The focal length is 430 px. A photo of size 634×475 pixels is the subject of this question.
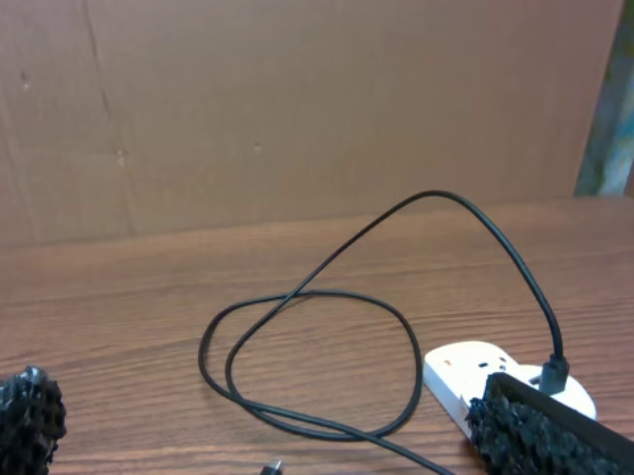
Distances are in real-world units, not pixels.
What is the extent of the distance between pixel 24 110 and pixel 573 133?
767mm

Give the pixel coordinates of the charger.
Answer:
(497,234)

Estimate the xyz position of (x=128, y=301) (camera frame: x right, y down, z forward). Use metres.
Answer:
(-0.209, 0.071, 0.458)

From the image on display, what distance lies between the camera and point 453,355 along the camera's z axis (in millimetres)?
338

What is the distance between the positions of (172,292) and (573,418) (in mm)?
449

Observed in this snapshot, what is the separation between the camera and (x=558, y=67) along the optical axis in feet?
1.997

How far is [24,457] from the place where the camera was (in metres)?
0.077

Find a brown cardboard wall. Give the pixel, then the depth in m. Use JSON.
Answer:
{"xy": [254, 106], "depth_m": 0.571}

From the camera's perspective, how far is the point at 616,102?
2.110 feet

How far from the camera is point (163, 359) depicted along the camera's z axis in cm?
37.4

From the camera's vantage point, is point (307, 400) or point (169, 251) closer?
point (307, 400)

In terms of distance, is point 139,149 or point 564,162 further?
point 564,162

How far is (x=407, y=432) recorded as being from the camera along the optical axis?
1.005 feet

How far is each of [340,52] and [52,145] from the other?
409 mm

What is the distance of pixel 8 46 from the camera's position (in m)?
0.497

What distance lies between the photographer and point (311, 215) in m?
0.648

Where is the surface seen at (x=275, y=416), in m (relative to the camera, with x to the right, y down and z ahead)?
(-0.032, 0.134, 0.319)

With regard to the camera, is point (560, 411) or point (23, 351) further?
point (23, 351)

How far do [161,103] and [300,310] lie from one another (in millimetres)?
337
